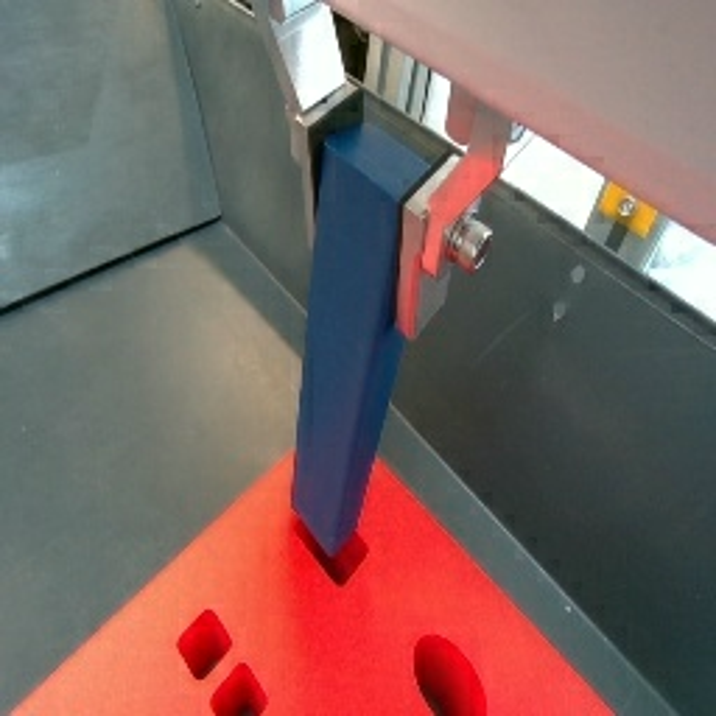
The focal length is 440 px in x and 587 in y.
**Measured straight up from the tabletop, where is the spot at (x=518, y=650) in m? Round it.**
Its height is 0.05 m.

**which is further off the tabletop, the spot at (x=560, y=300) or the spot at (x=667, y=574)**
The spot at (x=560, y=300) is higher.

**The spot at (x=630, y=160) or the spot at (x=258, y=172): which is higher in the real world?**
It's the spot at (x=630, y=160).

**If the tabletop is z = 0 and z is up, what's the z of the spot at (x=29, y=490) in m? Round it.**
Its height is 0.00 m.

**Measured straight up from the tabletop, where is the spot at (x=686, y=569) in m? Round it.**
Its height is 0.06 m.

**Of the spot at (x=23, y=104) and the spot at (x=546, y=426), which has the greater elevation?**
The spot at (x=23, y=104) is higher.

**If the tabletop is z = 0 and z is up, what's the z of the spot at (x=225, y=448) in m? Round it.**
Its height is 0.00 m.

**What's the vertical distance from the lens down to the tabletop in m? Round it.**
The camera is at 0.26 m.

